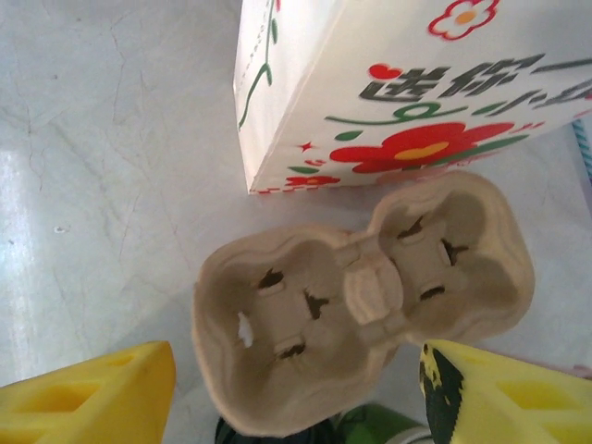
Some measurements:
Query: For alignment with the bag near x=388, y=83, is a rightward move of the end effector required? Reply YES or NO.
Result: YES
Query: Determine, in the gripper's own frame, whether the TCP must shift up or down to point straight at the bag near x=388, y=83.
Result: up
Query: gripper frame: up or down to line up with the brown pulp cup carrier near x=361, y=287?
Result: down
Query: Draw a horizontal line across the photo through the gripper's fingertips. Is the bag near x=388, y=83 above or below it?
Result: above
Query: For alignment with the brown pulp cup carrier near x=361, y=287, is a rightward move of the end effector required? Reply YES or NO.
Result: YES
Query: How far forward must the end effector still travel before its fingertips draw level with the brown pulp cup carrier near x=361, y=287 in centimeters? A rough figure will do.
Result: 11 cm
